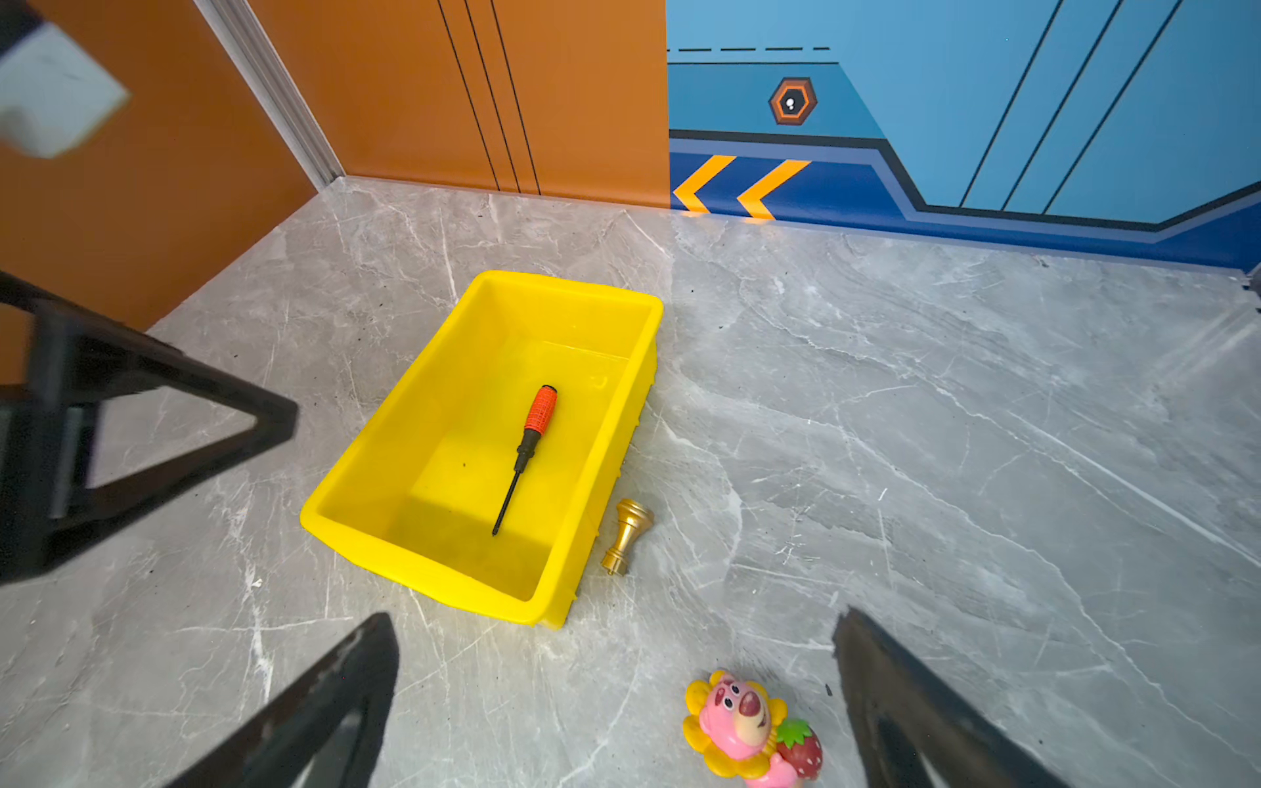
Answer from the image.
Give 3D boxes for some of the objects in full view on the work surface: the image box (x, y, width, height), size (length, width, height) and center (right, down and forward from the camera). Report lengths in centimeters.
- gold metal object: [601, 498, 53, 77]; [4.4, 2.3, 2.7]; [-0.4, 9.6, 31.3] cm
- yellow plastic bin: [301, 272, 362, 356]; [24.5, 18.6, 7.6]; [-8.9, 2.5, 34.7] cm

